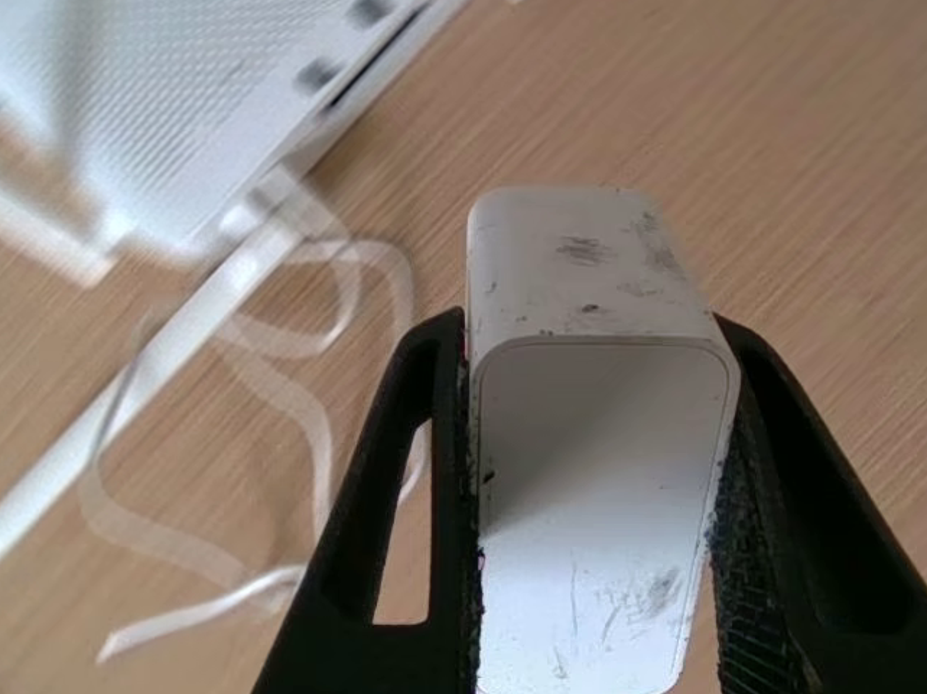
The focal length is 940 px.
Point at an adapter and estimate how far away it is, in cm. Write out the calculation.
Pixel: (595, 462)
Edge pixels: (473, 448), (728, 440)
Span in the image = sqrt((728 - 473)^2 + (448 - 440)^2) = 255 px
Actual span: about 2.9 cm
Distance from the camera = focal length * actual span / span in the image = 940 * 2.9 / 255 = 10.7 cm
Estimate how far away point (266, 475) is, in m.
0.36
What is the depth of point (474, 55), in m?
0.37
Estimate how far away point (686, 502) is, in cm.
11.0
